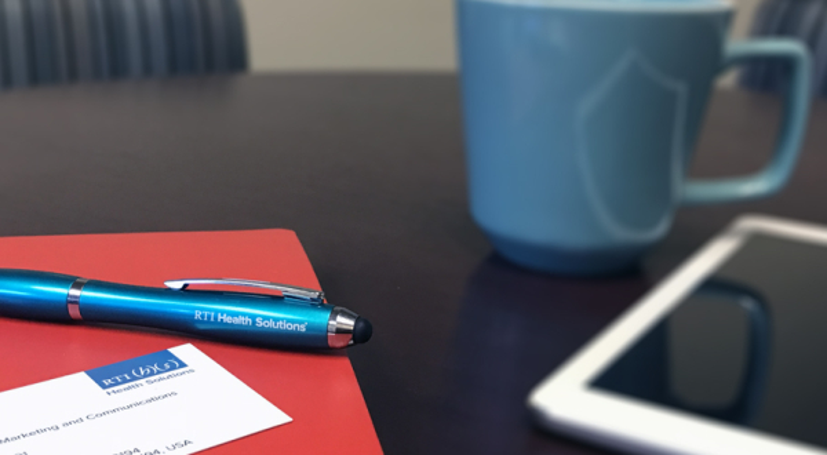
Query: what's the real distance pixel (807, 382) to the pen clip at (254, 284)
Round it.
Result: 15 centimetres.
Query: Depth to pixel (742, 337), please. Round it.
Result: 34 centimetres.
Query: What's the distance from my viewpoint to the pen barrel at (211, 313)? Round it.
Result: 32 centimetres.
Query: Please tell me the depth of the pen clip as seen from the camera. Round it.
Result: 34 centimetres.
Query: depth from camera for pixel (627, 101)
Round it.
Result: 35 centimetres.
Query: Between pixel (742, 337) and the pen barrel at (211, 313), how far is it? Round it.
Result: 14 centimetres.
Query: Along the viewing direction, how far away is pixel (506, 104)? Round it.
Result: 36 centimetres.
